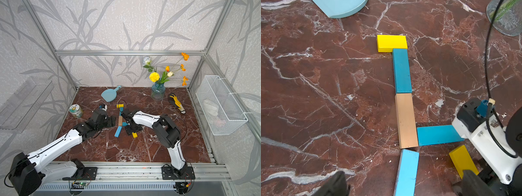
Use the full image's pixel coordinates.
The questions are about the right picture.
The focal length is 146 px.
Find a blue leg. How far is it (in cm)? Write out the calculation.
Position in the image: (405, 183)
Opposite edges: (395, 182), (415, 185)
Size in the image = √((415 − 395)² + (185 − 182)²) = 20 px
True size ≈ 3.1 cm
Distance = focal length × true size / size in the image = 146 × 3.1 / 20 = 22.6 cm
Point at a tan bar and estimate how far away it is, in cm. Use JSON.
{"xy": [406, 120], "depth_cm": 25.5}
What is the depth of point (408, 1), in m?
0.37
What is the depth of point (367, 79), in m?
0.28
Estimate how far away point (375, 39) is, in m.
0.31
